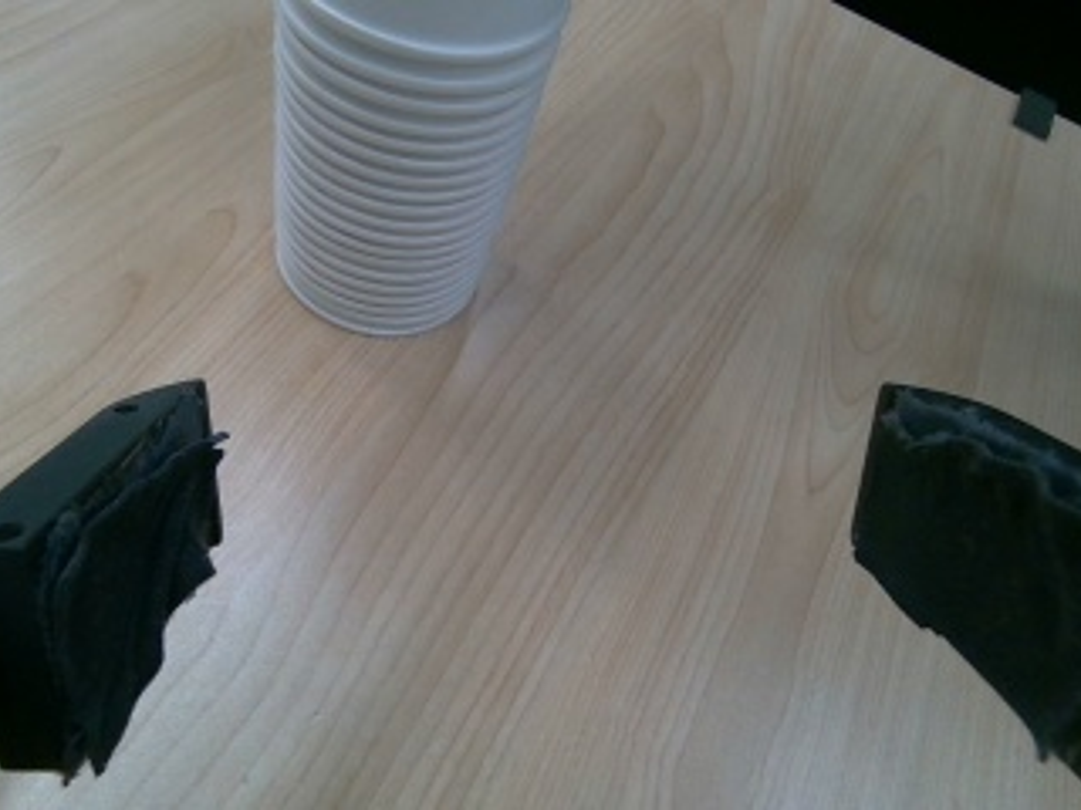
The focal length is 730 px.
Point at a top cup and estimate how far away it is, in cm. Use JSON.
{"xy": [454, 32], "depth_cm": 15.6}
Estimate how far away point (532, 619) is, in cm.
20.1
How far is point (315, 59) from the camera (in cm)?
16.8
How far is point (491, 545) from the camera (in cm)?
21.0
